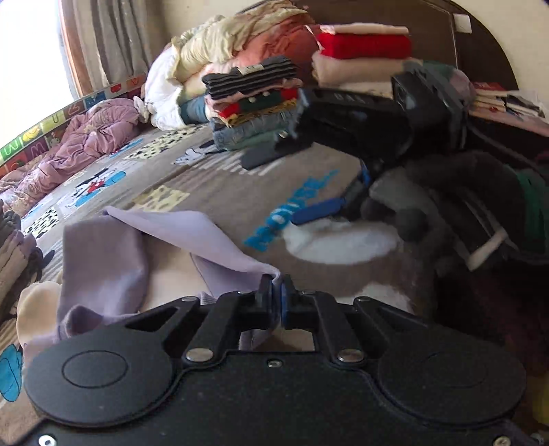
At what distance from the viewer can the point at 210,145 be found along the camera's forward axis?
631 millimetres

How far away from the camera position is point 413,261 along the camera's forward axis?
0.205m

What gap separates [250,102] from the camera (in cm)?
50.1

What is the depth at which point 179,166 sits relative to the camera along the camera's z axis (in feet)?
1.802

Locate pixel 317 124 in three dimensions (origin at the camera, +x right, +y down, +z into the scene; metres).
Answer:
(0.027, -0.062, 0.154)

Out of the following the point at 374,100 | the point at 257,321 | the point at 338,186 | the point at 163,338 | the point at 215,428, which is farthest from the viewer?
the point at 338,186

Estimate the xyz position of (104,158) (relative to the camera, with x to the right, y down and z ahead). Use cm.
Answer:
(-85.7, -31.2, 104.5)

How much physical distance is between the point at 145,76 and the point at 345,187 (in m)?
1.857

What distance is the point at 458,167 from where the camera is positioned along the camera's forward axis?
0.466 feet

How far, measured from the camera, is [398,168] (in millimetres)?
182

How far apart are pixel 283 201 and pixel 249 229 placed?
6.2cm

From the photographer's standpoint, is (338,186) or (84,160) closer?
(338,186)

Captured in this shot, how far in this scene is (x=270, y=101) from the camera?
0.514 m

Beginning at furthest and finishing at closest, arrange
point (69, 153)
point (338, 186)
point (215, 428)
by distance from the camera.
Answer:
point (69, 153), point (338, 186), point (215, 428)

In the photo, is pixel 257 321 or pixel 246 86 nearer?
pixel 257 321

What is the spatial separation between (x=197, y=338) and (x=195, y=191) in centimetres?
37.2

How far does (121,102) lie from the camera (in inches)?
48.48

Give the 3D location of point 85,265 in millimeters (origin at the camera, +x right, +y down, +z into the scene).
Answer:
(-216, 51, 228)

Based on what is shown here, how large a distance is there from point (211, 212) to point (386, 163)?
237 mm

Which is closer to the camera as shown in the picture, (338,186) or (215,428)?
(215,428)

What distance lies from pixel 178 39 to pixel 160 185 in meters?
0.824

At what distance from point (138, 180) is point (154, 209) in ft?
0.657

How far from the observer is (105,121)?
1157mm
